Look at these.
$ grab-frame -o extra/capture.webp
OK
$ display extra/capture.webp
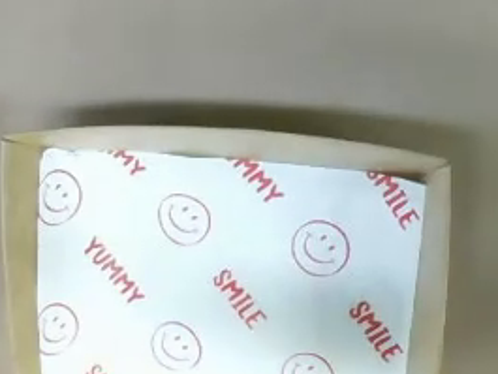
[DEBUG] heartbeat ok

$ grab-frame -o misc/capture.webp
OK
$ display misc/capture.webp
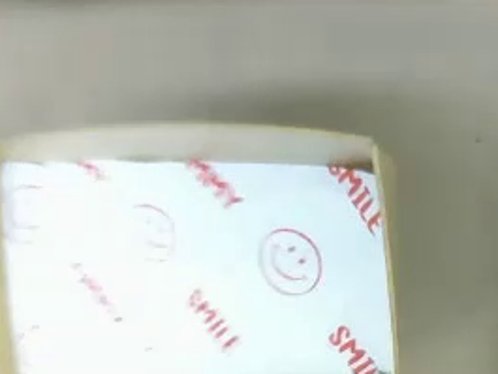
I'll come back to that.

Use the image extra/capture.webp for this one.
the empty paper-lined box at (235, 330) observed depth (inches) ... 8.6
